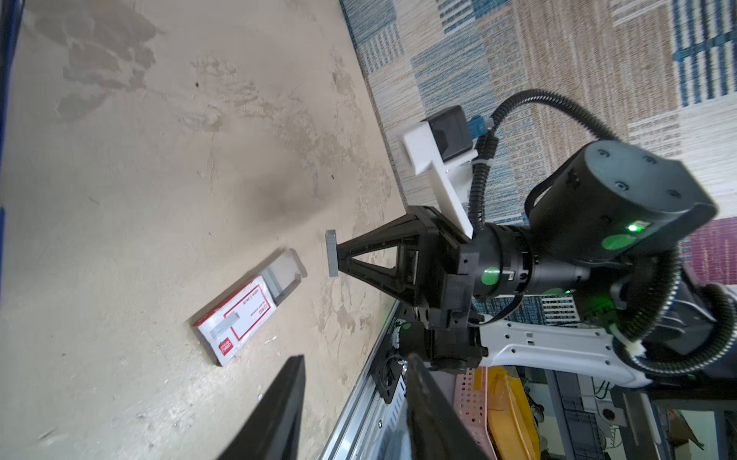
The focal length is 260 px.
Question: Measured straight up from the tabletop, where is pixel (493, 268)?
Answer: It's 21.2 cm up.

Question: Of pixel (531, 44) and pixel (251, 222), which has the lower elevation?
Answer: It's pixel (251, 222).

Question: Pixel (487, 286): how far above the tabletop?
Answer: Its height is 20.5 cm.

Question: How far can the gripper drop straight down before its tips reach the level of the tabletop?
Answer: I'd estimate 17.4 cm.

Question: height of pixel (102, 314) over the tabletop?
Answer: Its height is 0.0 cm.

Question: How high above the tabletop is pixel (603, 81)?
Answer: It's 40.9 cm up.

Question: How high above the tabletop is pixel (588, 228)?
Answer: Its height is 27.0 cm.

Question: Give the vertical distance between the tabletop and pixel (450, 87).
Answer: Its height is 16.6 cm.

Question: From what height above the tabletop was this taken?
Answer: It's 23.4 cm up.

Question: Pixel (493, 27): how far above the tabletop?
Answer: Its height is 26.9 cm.

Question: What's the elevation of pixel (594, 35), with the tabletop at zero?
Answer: It's 40.7 cm up.

